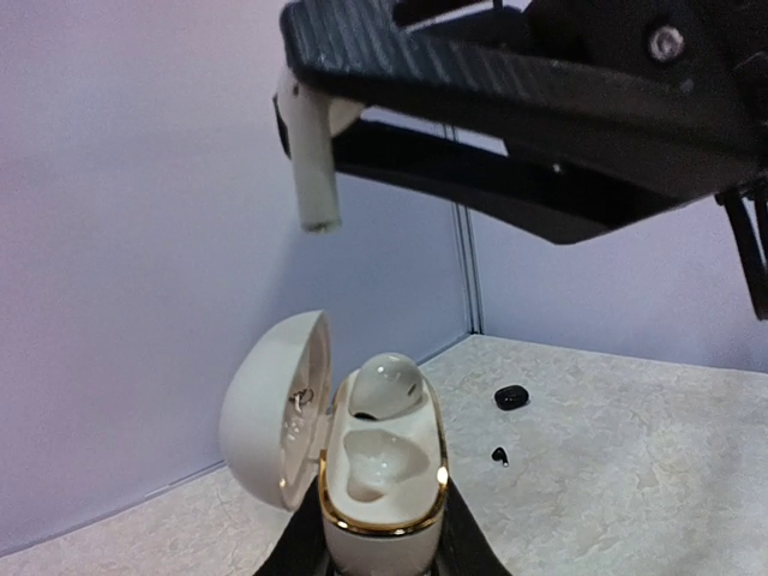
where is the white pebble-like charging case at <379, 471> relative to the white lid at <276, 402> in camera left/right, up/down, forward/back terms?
0.02 metres to the right, 0.01 metres down, 0.00 metres back
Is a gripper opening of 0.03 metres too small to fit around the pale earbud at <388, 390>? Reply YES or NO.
NO
